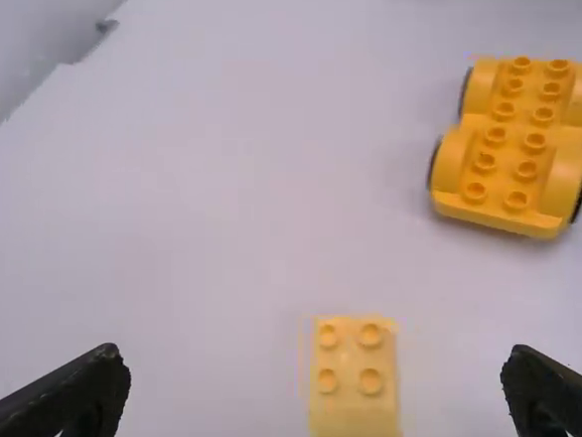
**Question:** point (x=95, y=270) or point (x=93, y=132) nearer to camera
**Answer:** point (x=95, y=270)

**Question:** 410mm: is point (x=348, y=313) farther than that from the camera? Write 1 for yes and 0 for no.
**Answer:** 0

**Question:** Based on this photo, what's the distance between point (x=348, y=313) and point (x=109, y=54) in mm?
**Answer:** 361

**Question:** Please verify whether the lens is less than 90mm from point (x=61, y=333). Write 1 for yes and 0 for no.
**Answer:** 0

